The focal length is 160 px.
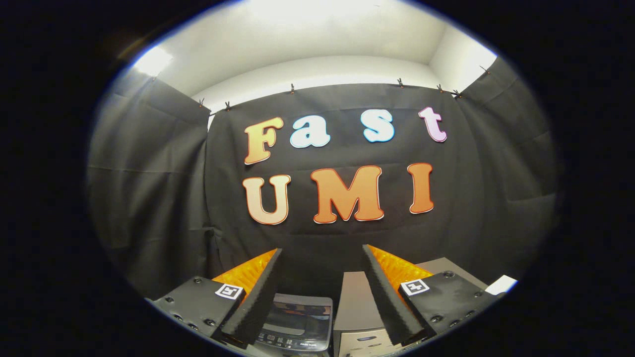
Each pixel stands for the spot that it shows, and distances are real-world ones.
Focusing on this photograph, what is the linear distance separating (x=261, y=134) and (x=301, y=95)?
1.444ft

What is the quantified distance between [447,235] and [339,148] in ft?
3.14

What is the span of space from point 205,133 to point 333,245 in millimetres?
1304

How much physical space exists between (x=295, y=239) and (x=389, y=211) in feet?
1.83

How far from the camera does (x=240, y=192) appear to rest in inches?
37.63

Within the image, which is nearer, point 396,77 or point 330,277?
point 330,277

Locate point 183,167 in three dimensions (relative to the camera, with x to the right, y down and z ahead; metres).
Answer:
(-0.851, -0.125, 0.719)

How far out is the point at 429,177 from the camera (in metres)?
0.84

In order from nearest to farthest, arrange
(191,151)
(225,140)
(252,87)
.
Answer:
(191,151) < (225,140) < (252,87)

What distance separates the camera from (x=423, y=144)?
86.1 centimetres

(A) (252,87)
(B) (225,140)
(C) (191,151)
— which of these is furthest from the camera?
(A) (252,87)

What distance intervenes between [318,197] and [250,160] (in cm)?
52.1

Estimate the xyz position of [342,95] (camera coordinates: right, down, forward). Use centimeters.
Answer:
(14.1, -71.0, 96.5)

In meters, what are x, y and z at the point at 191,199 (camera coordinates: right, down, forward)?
(-0.820, 0.104, 0.772)

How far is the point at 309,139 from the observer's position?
3.110 feet

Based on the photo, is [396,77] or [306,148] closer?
[306,148]

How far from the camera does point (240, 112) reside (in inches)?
41.51

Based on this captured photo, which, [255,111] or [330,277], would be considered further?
[255,111]

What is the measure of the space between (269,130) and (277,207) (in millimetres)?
576

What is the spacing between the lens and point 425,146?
0.86m

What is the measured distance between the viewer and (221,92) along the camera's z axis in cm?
153.5

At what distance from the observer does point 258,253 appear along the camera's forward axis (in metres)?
0.90

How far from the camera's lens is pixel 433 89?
0.91 m
